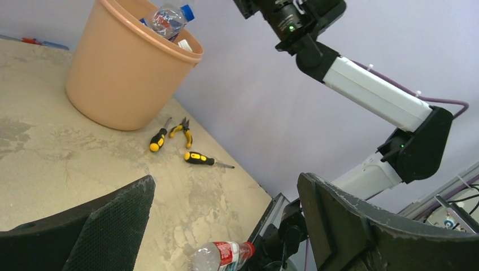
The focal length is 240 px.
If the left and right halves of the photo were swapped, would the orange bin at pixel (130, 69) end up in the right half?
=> yes
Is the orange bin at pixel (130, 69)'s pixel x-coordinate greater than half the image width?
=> no
